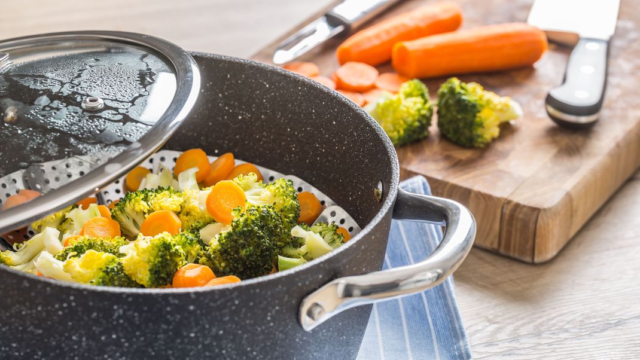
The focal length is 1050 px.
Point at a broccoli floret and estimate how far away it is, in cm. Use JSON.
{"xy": [246, 243], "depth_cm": 58.9}
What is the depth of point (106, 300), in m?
0.498
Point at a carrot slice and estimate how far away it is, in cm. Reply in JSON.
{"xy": [225, 201], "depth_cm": 62.9}
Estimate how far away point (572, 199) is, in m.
0.780
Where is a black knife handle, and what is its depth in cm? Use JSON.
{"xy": [581, 85], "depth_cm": 86.3}
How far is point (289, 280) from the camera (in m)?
0.510
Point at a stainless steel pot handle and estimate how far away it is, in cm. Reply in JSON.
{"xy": [403, 274], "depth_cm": 51.7}
